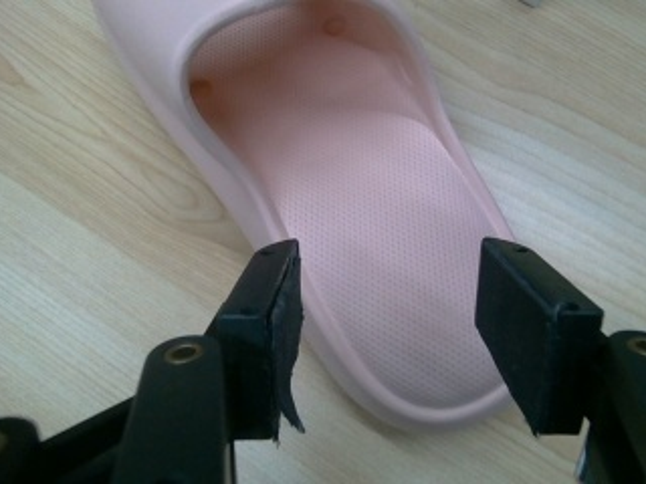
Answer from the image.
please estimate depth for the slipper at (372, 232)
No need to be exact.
About 0.16 m.

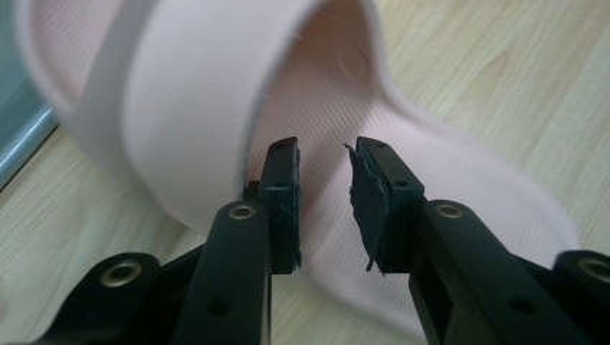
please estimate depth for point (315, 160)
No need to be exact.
About 0.15 m.

